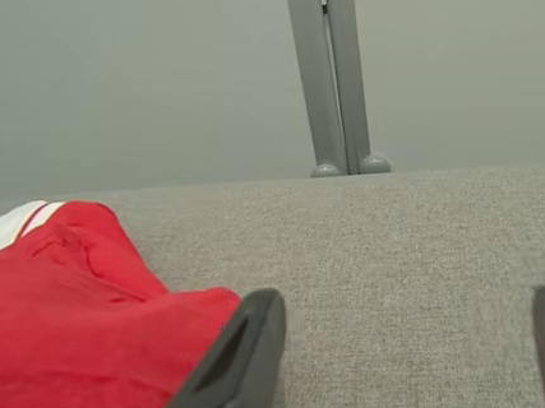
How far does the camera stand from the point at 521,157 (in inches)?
28.76

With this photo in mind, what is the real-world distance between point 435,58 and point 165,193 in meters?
0.370

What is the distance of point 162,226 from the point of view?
0.409 meters

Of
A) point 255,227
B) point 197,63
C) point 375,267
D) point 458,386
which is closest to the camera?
point 458,386

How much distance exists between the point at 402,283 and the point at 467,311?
0.039m

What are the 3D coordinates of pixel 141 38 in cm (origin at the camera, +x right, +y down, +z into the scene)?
(-14.0, -18.2, 75.0)

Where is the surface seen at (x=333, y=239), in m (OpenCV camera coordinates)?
(0.036, 0.020, 0.358)

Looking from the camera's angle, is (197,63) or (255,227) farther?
(197,63)

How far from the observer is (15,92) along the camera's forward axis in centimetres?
81.0

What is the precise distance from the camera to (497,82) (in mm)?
696

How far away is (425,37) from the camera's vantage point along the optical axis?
0.693 meters

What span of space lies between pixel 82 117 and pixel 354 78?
32.9cm

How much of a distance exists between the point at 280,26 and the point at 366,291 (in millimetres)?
476

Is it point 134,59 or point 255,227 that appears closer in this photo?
point 255,227

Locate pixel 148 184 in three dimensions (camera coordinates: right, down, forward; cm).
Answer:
(-15.0, -2.3, 83.3)

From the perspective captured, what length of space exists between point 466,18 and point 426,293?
18.67 inches

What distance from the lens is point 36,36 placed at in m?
0.771

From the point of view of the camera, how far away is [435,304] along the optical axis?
28.3 cm

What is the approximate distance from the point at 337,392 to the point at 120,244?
0.500 ft

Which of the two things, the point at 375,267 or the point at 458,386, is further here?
the point at 375,267

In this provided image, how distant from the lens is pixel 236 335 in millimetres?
96

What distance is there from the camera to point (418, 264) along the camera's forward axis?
316 millimetres

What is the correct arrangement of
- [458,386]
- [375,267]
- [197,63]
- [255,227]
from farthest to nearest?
1. [197,63]
2. [255,227]
3. [375,267]
4. [458,386]
